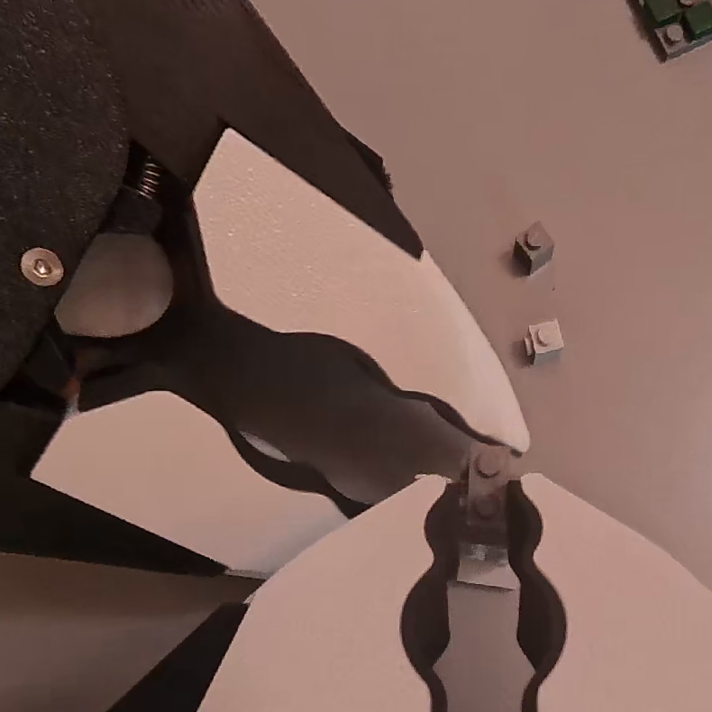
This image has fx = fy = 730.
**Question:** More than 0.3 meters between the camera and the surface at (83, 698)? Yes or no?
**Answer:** no

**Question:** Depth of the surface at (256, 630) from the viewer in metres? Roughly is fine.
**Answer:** 0.09

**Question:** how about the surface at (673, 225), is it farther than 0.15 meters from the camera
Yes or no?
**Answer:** yes

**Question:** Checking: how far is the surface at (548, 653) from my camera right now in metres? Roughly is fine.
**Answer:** 0.09

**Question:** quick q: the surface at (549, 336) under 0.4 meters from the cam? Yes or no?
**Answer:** yes

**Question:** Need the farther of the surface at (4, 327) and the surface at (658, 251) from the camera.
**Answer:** surface at (658, 251)

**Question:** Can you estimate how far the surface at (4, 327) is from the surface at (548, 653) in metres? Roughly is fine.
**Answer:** 0.10

